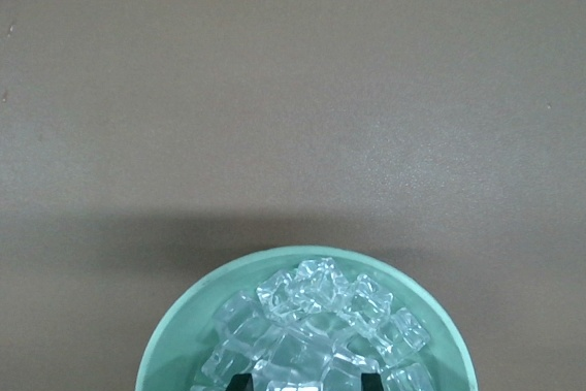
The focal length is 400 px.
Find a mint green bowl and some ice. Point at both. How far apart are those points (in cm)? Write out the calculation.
Mint green bowl: at (180, 345), depth ≈ 16.6 cm
Ice: at (402, 335), depth ≈ 17.3 cm
Offset in the image plane ≈ 9.4 cm
Depth offset = 17.3 - 16.6 = 0.7 cm
Total distance = sqrt(offset in the image plane^2 + depth offset^2) = sqrt(9.4^2 + 0.7^2) = 9.4 cm
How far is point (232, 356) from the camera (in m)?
0.177
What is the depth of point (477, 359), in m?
0.202
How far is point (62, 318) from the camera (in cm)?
20.1
